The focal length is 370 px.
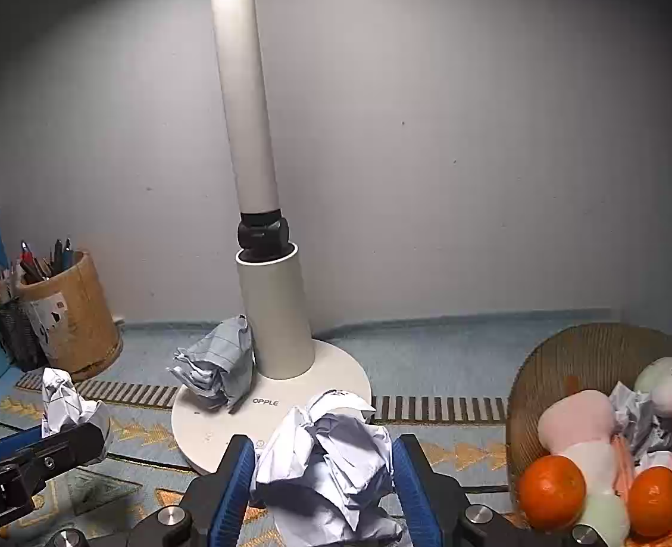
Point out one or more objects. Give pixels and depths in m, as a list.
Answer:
- basket (553, 357): 0.219 m

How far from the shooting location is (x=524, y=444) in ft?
0.594

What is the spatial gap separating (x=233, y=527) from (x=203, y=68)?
1.073 ft

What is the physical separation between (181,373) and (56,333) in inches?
7.01

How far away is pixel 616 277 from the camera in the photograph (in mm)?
296

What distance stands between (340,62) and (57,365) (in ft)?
1.326

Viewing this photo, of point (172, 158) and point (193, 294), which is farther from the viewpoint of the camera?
point (193, 294)

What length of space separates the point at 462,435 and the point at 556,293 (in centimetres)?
17.7

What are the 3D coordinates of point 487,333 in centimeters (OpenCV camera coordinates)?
(14.6, 5.3, 33.0)

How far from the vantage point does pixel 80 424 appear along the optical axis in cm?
13.8

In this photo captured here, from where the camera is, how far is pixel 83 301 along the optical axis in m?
0.307

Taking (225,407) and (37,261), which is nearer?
(225,407)

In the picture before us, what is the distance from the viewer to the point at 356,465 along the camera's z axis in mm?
98

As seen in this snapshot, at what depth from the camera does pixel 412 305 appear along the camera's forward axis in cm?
34.1

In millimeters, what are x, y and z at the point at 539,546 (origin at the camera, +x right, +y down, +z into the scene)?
(49, 58, 57)

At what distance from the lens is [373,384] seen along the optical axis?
0.975 ft

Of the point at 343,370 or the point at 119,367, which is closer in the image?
the point at 343,370

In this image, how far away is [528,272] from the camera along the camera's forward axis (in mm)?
312
